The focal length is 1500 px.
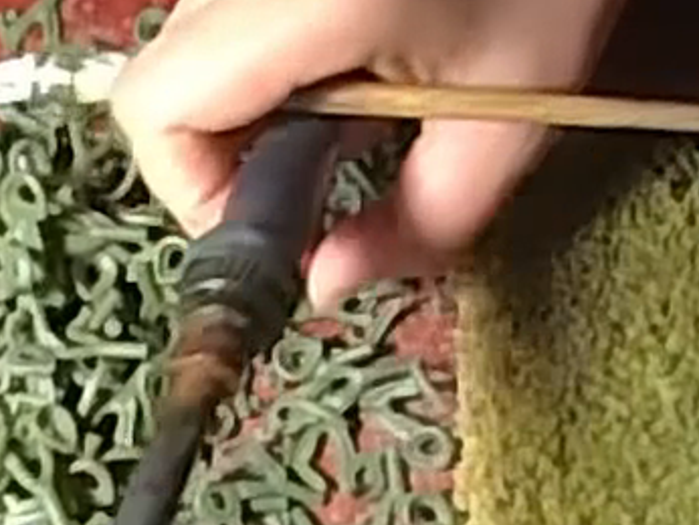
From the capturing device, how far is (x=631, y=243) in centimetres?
35.3

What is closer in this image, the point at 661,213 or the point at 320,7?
the point at 320,7

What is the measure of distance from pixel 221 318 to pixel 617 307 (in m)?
0.12

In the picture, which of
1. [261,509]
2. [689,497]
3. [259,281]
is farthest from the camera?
[261,509]

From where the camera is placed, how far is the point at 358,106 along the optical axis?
0.30m

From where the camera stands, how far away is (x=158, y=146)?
0.29 m

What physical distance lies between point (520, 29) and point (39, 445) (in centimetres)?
15.0

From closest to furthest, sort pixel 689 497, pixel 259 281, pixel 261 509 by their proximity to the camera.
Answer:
pixel 259 281, pixel 689 497, pixel 261 509

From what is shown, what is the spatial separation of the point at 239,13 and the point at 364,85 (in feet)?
0.10

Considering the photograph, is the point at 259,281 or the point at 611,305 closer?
the point at 259,281

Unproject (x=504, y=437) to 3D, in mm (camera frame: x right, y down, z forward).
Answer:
(35, 40, 341)

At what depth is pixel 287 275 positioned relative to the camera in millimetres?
277

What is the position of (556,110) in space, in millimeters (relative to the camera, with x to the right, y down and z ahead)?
(41, -30, 298)

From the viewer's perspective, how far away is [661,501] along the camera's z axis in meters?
0.34

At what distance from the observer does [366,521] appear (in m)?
0.38

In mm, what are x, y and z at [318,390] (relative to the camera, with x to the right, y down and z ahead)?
(-8, 32, 379)

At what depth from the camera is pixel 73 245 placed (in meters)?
0.37

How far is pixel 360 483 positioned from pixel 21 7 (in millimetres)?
171

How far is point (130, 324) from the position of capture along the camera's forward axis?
37.8cm

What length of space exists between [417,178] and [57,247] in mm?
100

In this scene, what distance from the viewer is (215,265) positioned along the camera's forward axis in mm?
271

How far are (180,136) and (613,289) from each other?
11.5cm

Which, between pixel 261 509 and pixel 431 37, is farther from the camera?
pixel 261 509
